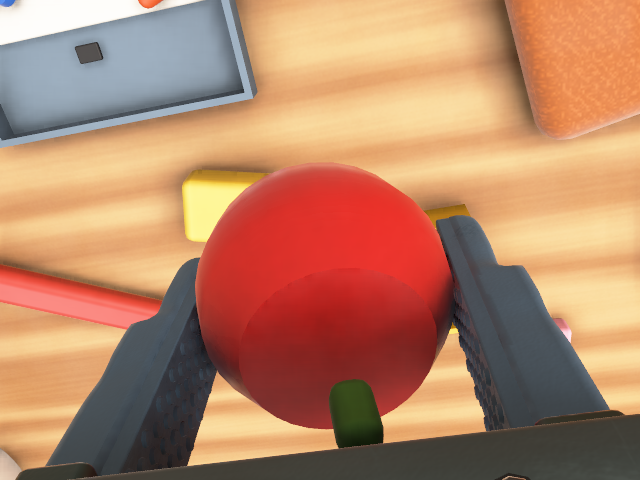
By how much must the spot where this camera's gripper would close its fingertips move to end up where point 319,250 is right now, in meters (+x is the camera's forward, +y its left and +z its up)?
(-0.049, 0.003, 0.006)

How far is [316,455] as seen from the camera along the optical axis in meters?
0.064

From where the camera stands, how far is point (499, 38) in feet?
1.033

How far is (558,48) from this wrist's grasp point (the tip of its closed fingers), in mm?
205

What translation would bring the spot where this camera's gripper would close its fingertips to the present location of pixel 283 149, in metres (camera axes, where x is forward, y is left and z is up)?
(0.196, 0.026, 0.065)

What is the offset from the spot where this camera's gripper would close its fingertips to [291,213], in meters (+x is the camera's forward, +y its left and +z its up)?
(-0.045, 0.008, 0.013)

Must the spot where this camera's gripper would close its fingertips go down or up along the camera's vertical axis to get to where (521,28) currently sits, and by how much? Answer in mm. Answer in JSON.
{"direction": "up", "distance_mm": 116}

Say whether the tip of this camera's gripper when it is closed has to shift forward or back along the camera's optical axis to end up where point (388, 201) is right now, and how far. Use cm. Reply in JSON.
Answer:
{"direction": "back", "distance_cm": 3.8}

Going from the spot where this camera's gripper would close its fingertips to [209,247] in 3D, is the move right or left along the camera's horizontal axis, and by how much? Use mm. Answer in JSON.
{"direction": "left", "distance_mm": 27}

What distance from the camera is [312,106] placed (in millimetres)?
336

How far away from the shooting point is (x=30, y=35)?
317 millimetres

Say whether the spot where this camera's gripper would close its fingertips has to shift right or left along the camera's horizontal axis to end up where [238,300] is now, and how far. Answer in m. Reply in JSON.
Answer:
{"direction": "left", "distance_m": 0.018}

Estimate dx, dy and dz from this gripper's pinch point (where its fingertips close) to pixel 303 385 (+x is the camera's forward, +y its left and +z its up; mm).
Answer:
(-41, 6, -21)

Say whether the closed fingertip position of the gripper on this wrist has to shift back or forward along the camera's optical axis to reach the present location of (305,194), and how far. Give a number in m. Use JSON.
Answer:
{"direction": "back", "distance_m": 0.041}

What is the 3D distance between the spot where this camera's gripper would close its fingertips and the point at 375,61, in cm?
20.6

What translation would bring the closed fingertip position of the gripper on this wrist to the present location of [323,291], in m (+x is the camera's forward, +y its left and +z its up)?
(-0.050, 0.002, -0.002)

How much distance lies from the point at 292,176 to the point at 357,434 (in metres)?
0.055

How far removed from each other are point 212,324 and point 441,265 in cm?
4.9

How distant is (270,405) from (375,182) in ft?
0.169

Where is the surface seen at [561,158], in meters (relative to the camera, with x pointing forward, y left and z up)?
(0.344, -0.150, 0.051)
